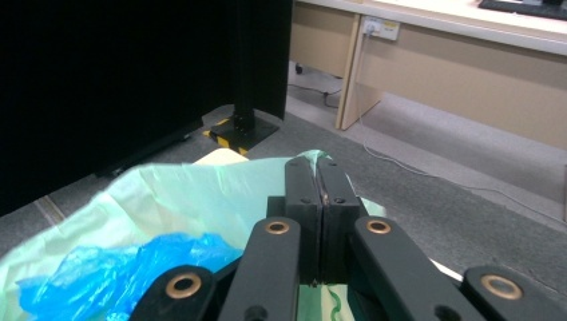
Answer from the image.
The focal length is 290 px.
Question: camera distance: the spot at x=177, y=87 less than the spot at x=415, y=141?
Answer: Yes.

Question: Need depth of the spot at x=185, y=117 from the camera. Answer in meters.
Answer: 1.46 meters.

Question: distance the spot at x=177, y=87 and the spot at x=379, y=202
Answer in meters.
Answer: 1.08 meters.

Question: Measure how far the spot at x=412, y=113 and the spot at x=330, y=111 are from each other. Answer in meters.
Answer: 0.59 meters.

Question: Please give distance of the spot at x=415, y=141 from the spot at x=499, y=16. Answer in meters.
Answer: 0.74 meters.

